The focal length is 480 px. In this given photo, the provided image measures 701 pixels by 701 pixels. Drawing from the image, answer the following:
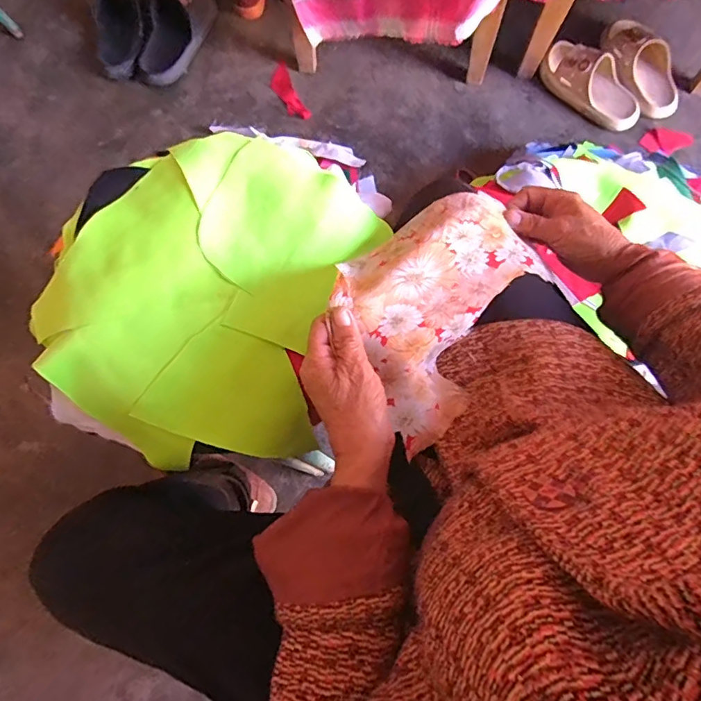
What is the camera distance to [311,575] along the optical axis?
0.31 m

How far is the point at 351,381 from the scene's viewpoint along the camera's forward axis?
0.34 metres

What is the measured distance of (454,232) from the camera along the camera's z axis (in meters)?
0.42

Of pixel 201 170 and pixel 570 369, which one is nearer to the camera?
pixel 570 369

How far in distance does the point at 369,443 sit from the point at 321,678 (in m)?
0.14

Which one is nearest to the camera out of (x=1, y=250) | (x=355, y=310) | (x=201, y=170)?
(x=355, y=310)

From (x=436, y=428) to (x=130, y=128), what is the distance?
93.4 centimetres

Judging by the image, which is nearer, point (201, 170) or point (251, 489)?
point (201, 170)

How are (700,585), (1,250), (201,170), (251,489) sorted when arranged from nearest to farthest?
(700,585) < (201,170) < (251,489) < (1,250)

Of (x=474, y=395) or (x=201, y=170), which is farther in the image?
(x=201, y=170)

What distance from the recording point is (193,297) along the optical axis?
0.43m

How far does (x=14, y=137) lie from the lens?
0.97m

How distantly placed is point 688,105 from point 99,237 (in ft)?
3.62

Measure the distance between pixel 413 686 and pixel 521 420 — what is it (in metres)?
0.20

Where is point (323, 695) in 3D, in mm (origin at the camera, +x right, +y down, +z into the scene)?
(-16, 204, 281)

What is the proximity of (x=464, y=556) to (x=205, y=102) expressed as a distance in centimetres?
103.7

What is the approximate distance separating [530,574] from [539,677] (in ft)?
0.17

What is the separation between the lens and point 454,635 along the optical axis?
0.686 ft

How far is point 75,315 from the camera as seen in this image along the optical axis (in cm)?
43.4

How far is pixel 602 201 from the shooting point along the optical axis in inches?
31.04

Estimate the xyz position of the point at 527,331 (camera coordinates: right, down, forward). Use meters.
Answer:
(0.154, -0.017, 0.413)

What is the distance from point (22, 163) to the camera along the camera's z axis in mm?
952

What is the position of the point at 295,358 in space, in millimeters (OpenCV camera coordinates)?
(-49, 7, 420)
